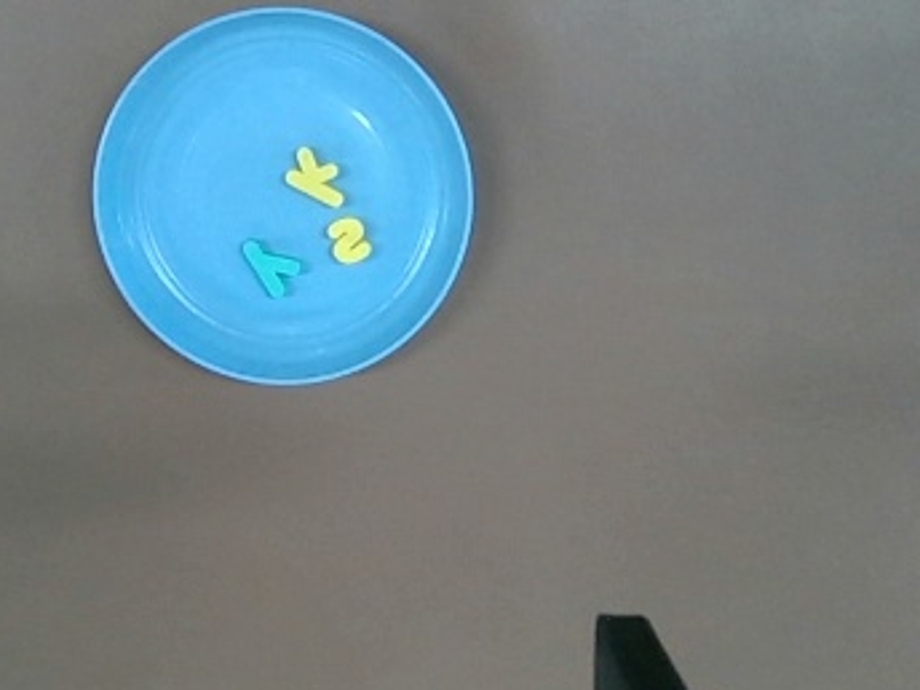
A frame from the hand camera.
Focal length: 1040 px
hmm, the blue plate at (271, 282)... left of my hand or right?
I'd say left.
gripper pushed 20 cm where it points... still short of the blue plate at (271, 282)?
yep
